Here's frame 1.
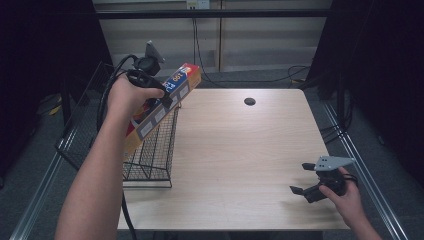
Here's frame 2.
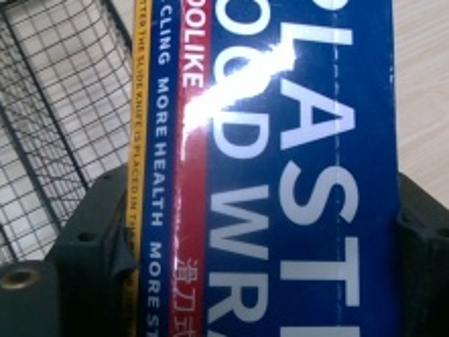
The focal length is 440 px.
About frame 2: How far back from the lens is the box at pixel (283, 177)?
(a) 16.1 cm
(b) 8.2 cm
b
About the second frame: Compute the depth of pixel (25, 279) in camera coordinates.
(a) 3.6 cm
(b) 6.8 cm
b
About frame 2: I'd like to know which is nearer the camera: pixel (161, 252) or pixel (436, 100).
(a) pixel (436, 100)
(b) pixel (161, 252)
b
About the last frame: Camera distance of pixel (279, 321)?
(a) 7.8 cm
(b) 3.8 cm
a
